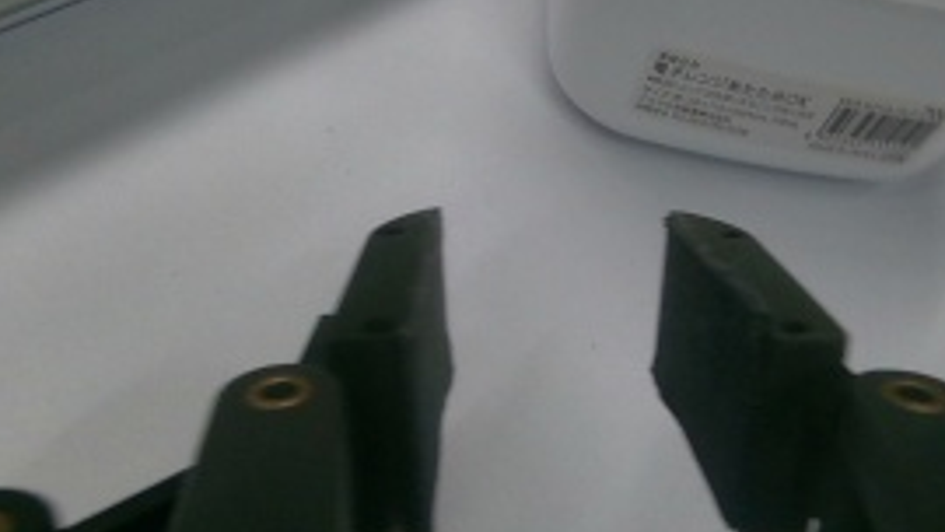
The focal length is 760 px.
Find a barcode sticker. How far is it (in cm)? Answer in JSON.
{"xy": [768, 110], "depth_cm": 16.8}
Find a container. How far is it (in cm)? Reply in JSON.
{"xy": [799, 15], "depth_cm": 14.7}
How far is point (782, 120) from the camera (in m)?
0.170
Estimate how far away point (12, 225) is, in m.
0.148
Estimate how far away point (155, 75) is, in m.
0.175
